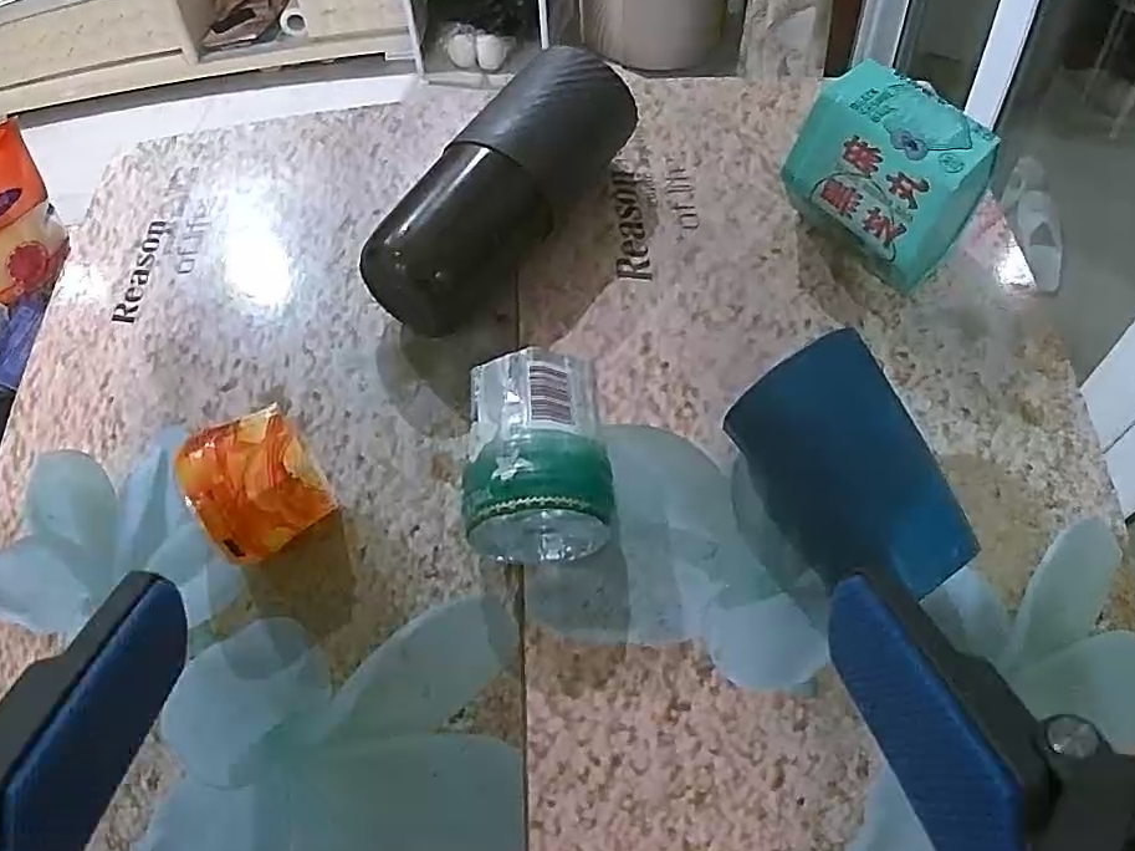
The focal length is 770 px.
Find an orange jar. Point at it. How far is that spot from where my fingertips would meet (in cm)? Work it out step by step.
Where the fingertips would meet: at (520, 564), depth ≈ 12.9 cm
Orange jar: at (256, 488), depth ≈ 31.0 cm
Ahead = object depth - fingertip depth = 31.0 - 12.9 = 18.1 cm
Right of the fingertips ≈ -11.1 cm
Down from the fingertips ≈ 2.1 cm
Total distance = √(ahead² + right² + down²) = √(18.1² + (-11.1)² + 2.1²) = 21.3 cm
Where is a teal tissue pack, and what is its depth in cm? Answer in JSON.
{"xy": [888, 177], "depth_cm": 34.8}
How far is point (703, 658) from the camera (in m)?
0.31
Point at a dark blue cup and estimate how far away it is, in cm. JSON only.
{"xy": [850, 475], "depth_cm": 28.6}
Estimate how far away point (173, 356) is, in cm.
42.7
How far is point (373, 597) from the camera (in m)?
0.34
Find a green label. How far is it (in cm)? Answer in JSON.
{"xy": [540, 469], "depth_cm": 29.8}
